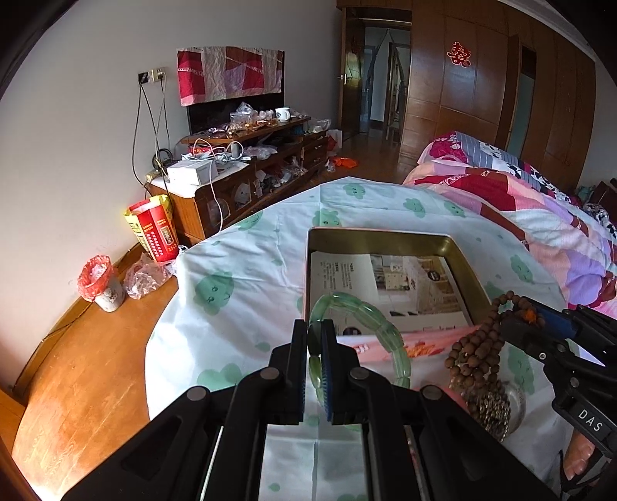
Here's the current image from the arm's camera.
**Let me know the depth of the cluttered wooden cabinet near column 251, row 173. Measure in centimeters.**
124 cm

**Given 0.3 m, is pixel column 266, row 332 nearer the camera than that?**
yes

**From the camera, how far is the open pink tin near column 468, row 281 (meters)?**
0.24 m

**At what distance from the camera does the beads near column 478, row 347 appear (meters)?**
0.12 m

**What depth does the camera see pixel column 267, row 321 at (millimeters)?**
229 mm

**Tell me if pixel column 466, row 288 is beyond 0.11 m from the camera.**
yes

